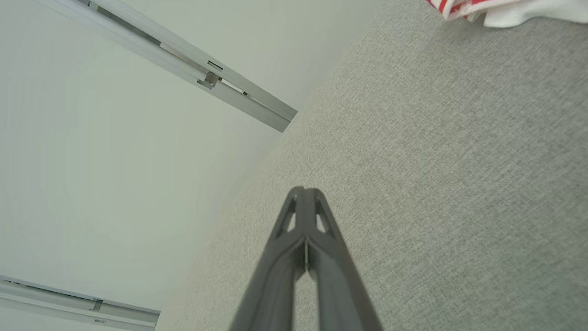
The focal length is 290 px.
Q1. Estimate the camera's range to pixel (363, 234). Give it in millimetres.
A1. About 202 millimetres from the camera.

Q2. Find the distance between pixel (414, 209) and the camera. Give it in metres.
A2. It's 0.176 metres away.

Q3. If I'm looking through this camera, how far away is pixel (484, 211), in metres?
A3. Looks like 0.141 metres.

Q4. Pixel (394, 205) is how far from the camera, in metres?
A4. Somewhere near 0.190 metres.

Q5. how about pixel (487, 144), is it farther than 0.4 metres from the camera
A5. No

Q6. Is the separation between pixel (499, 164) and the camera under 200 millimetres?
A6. Yes

